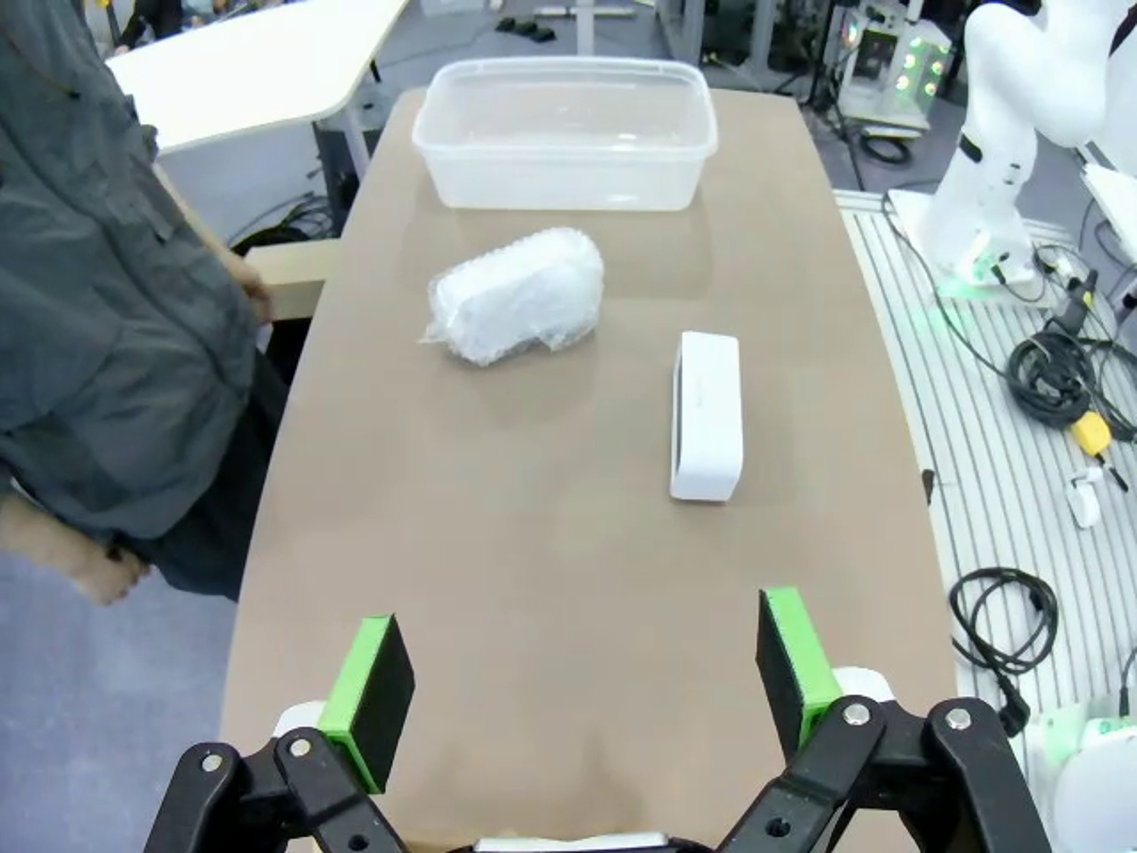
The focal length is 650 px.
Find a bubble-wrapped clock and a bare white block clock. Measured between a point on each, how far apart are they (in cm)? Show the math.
Bubble-wrapped clock: pixel (516, 294), depth ≈ 54.8 cm
Bare white block clock: pixel (706, 416), depth ≈ 48.8 cm
Gap in the image plane ≈ 18.6 cm
Depth gap = 54.8 − 48.8 = 6.0 cm
Straight-line distance = √(gap in the image plane² + depth gap²) = √(18.6² + 6.0²) = 19.5 cm
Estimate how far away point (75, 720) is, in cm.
121.7
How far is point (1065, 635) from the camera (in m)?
0.575
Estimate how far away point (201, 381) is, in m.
0.594
